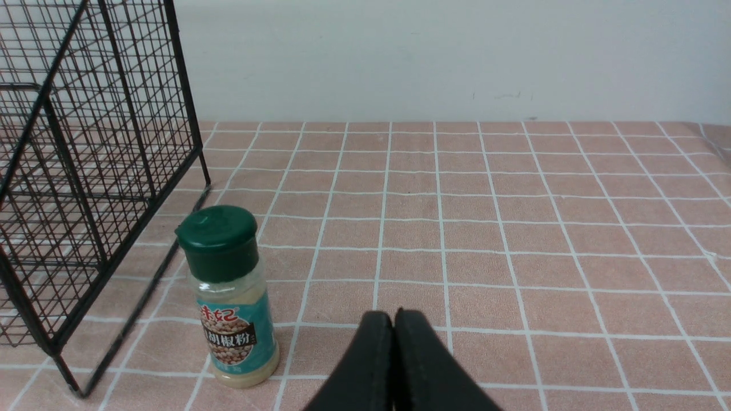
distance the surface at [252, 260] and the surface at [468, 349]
about 14.3 centimeters

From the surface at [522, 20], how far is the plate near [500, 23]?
no plate visible

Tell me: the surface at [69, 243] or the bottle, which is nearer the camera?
the bottle

